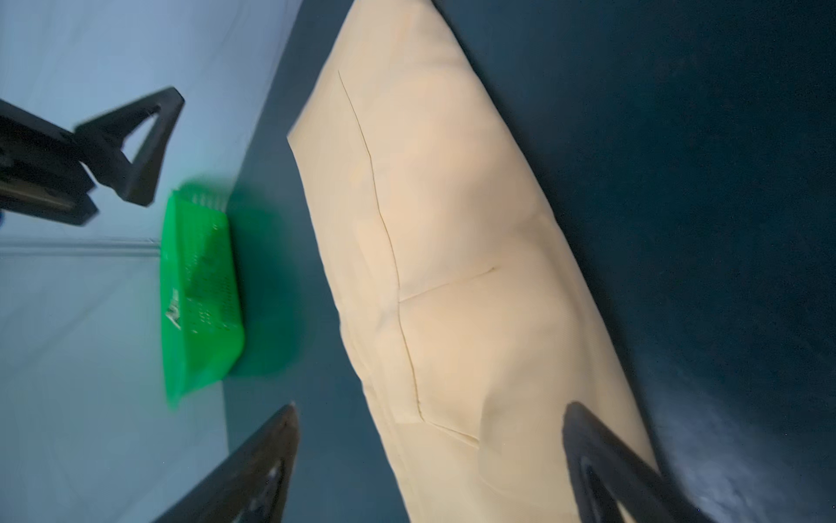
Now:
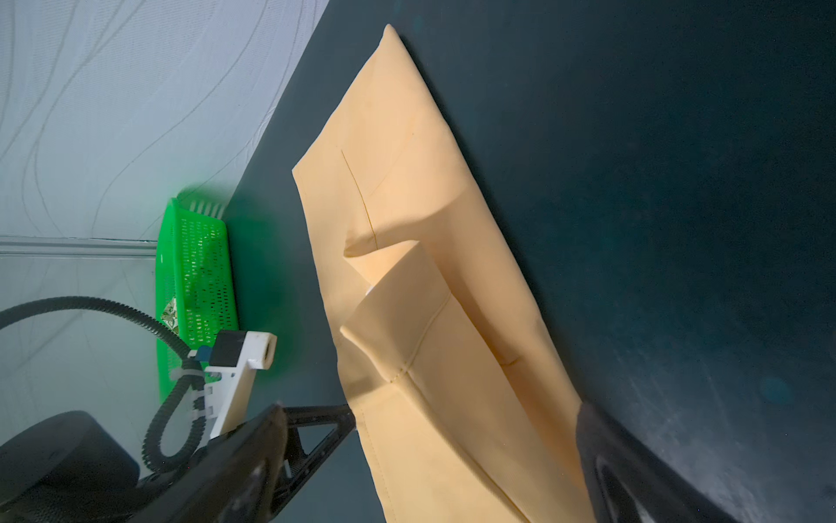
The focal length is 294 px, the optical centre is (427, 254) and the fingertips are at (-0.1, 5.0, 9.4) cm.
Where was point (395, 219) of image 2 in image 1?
[402, 159]
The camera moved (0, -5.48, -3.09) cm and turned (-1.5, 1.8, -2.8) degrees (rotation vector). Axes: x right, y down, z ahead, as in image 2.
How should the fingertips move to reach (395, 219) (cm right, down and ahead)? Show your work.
Match in image 1: (402, 159)
Lens distortion: small
Corrected for the turn = (402, 159) rotated by (1.5, -1.8, 2.8) degrees = (397, 149)
Parallax in y = 149 - 219 = -70 px
Pixels from centre = 149 - 254 = -105 px
Depth = (focal length * move down - pixels from centre * move ahead) / parallax = (294 * (-5.48) - (-105) * (-3.09)) / (-70) = (-1611.12 - 324.45) / (-70) = -1935.57 / (-70) = 27.7 cm
Right of the camera ~ -3.1 cm
Down from the camera ~ -3.0 cm
From the fingertips = (right, down, depth) - fingertips = (-3.1, -3.0, 27.7) - (-0.1, 5.0, 9.4) = (-3.0, -8.0, 18.3) cm
Would the fingertips close on that exact spot? no
